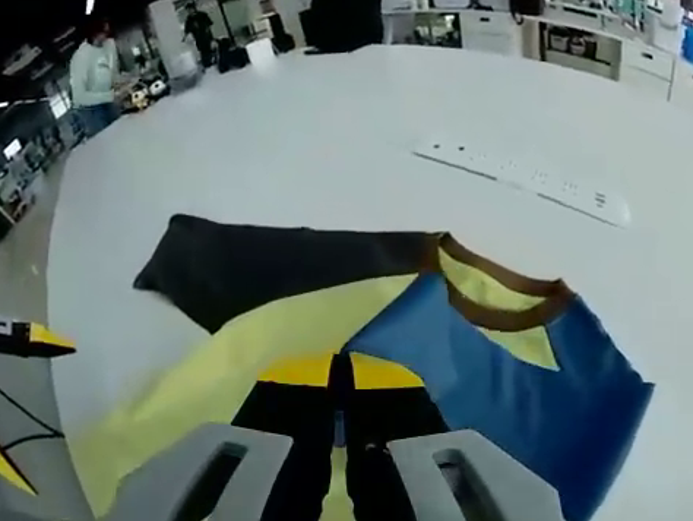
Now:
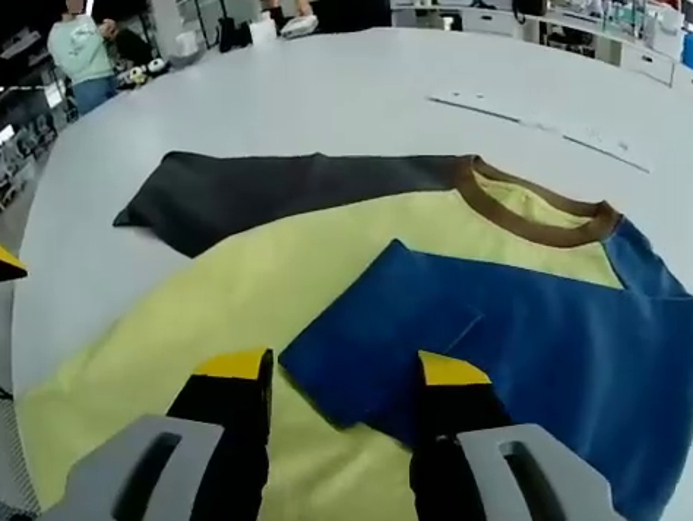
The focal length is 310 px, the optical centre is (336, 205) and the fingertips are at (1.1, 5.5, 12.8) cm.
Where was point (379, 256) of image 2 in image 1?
[347, 344]
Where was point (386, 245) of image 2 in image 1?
[356, 331]
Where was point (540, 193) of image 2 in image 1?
[497, 276]
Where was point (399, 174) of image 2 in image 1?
[374, 254]
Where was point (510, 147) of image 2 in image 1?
[485, 210]
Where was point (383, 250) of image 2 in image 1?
[352, 338]
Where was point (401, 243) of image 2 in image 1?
[368, 330]
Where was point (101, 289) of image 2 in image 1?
[132, 349]
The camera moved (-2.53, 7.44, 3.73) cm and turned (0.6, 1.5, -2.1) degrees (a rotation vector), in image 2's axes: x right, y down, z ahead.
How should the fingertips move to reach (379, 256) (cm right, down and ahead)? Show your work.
Match in image 1: (347, 344)
Lens distortion: too large to triangulate
Depth: about 17.9 cm
Right of the camera = (x - centre x) * depth / focal length = (379 - 336) * 17.9 / 310 = 2.5 cm
Down from the camera = (y - centre y) * depth / focal length = (256 - 205) * 17.9 / 310 = 2.9 cm
Offset = (right, down, depth) - fingertips = (2.5, 2.9, 17.9) - (1.1, 5.5, 12.8) = (1.4, -2.6, 5.1) cm
Is that point where the fingertips would close? no
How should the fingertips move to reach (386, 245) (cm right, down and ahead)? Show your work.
Match in image 1: (356, 331)
Lens distortion: too large to triangulate
Depth: about 18.9 cm
Right of the camera = (x - centre x) * depth / focal length = (386 - 336) * 18.9 / 310 = 3.0 cm
Down from the camera = (y - centre y) * depth / focal length = (245 - 205) * 18.9 / 310 = 2.4 cm
Offset = (right, down, depth) - fingertips = (3.0, 2.4, 18.9) - (1.1, 5.5, 12.8) = (1.9, -3.1, 6.1) cm
Is that point where the fingertips would close? no
